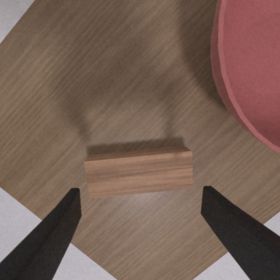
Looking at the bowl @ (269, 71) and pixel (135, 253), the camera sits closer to the bowl @ (269, 71).
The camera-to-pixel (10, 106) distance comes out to 160 millimetres.
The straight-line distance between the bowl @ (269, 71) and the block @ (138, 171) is 164 millimetres.
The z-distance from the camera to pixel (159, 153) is 161 millimetres.
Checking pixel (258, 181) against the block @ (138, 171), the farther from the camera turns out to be pixel (258, 181).
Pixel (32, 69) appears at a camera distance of 155 millimetres.
